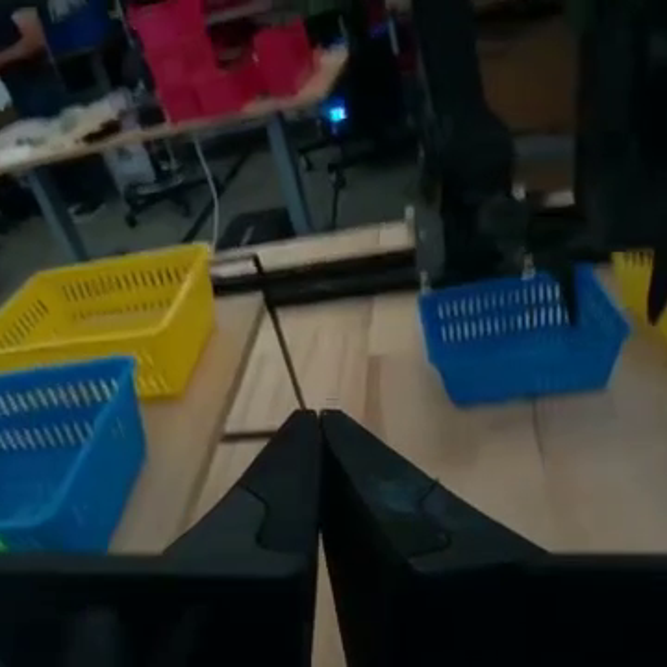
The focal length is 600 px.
> Ignoring the half of the frame that the blue basket at pixel (x=495, y=314) is in, which half remains to look at, right or left?
A. left B. right
A. left
> To move the yellow basket at pixel (x=125, y=304) away from the middle of the image, do I slide it left or right?
A. left B. right
A. left
